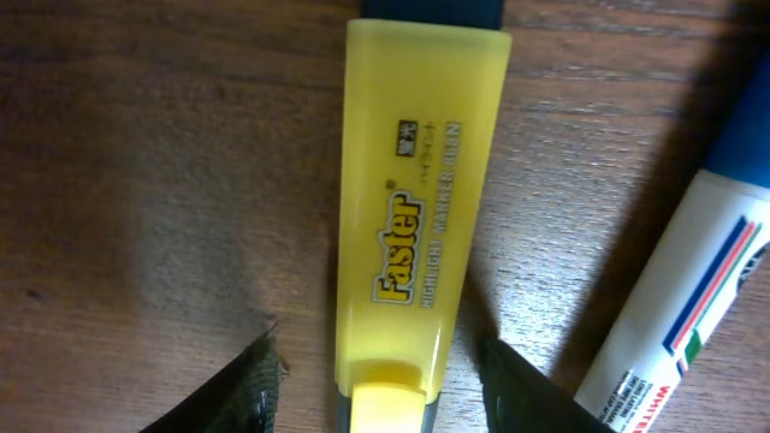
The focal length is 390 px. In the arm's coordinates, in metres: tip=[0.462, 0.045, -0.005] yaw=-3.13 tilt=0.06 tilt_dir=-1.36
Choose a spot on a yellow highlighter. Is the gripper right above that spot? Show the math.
Yellow highlighter: pixel (428, 46)
Going straight down, the gripper lands at: (380, 358)
Gap right in the picture ~ 0.008 m
Gap up in the picture ~ 0.069 m
Picture right, in the arm's axes = (cos(yaw), sin(yaw)) = (cos(-3.13), sin(-3.13)) = (-1.000, -0.012)
Picture up, in the arm's axes = (-sin(yaw), cos(yaw)) = (0.012, -1.000)
Move = gap right * picture right + gap up * picture up = 0.008 * (-1.000, -0.012) + 0.069 * (0.012, -1.000) = (-0.007, -0.069) m
New position = tip + move = (0.462, 0.045) + (-0.007, -0.069) = (0.455, -0.024) m
Length of the move = sqrt((-0.007)**2 + (-0.069)**2) = 0.069 m
Lined up (within 0.02 m)? 0.069 >= 0.02, so no
